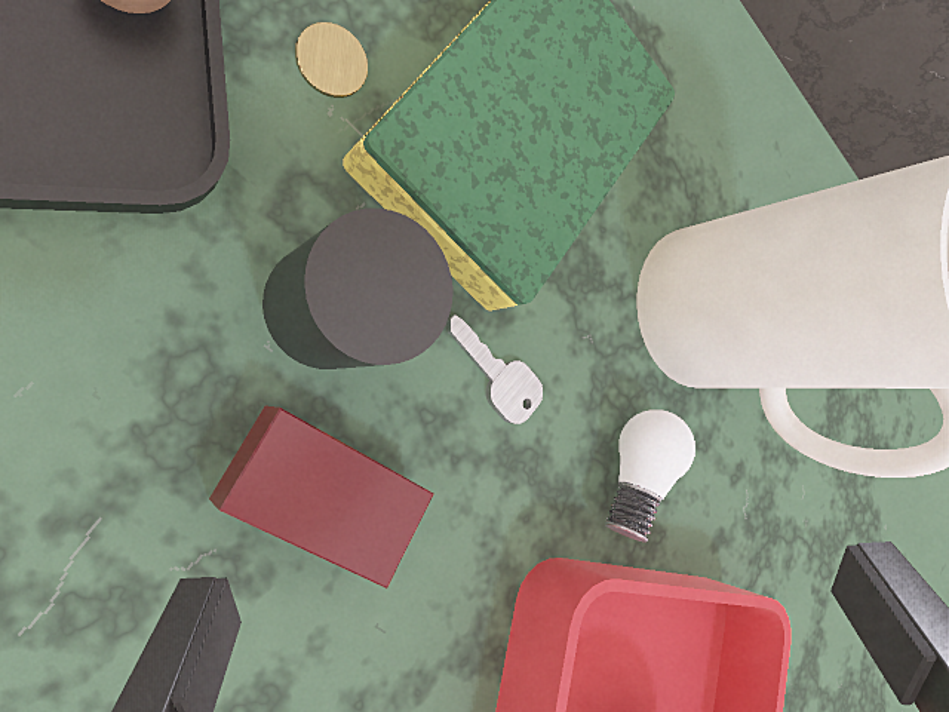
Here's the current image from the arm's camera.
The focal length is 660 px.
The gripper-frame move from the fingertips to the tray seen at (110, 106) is 4 inches to the left, 2 inches up and 5 inches forward.
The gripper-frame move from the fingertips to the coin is 2 inches to the left, 2 inches up and 6 inches forward.
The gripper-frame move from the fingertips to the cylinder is 1 inch to the left, 1 inch up and 3 inches forward.
